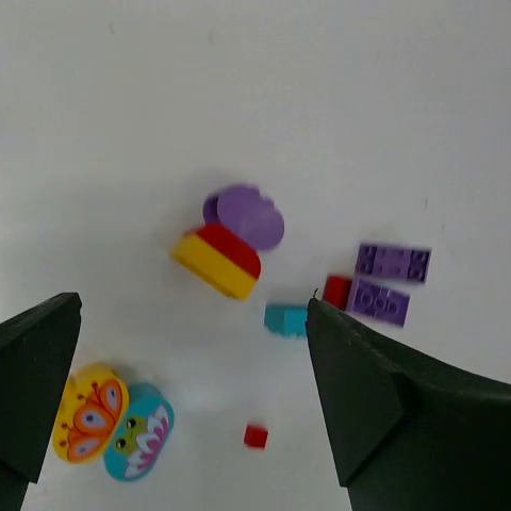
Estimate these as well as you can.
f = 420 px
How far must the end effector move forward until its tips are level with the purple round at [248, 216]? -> around 15 cm
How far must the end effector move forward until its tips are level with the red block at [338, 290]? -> around 14 cm
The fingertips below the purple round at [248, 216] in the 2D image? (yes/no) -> yes
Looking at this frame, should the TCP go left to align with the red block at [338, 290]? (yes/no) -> no
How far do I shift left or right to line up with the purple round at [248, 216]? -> 4 cm right
